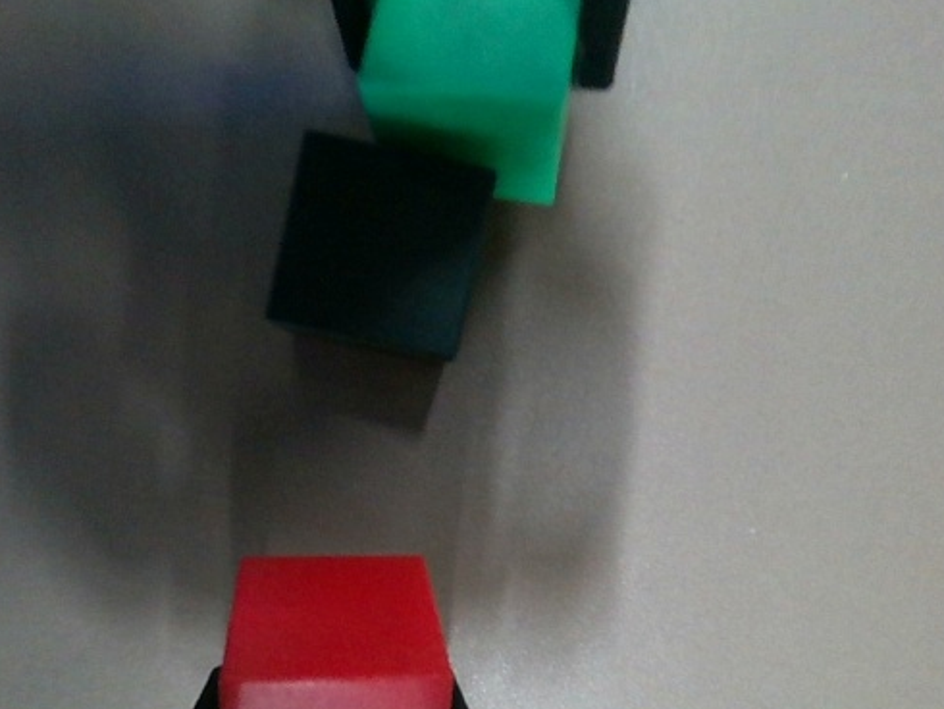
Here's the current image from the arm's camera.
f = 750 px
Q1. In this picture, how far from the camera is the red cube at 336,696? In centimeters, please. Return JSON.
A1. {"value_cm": 12}

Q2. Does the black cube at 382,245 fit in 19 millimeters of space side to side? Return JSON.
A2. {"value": false}

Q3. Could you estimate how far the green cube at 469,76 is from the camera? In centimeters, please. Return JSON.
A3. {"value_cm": 13}

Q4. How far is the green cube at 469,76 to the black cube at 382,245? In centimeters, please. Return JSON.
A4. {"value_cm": 3}

